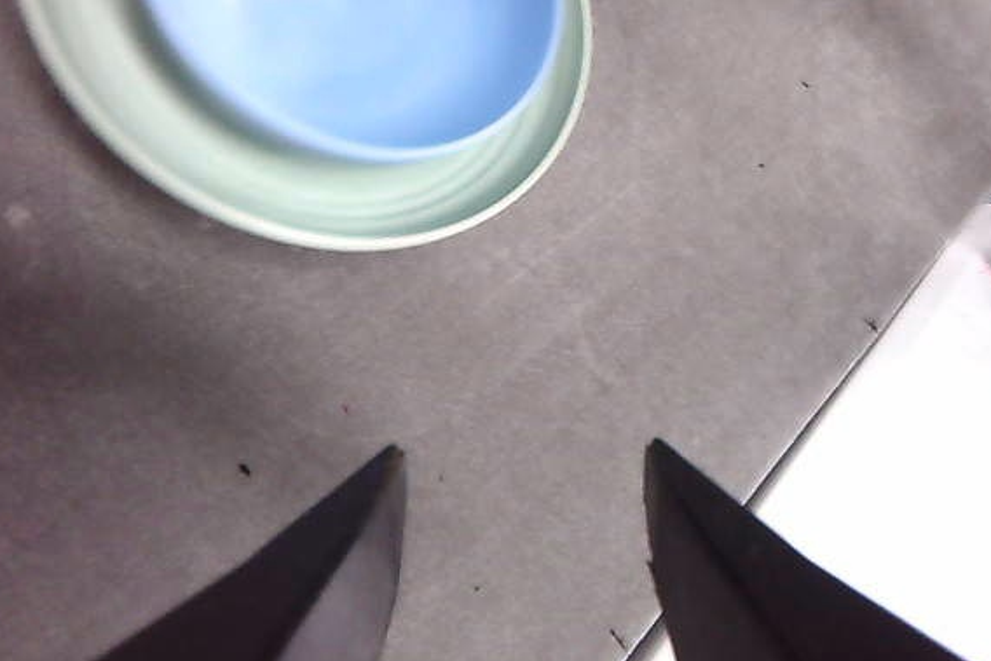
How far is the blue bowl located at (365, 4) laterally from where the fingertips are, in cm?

left by 7.2

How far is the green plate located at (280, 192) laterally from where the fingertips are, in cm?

left by 9.9

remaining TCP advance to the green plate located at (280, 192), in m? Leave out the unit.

0.200

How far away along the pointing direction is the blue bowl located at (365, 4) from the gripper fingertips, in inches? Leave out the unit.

10.3

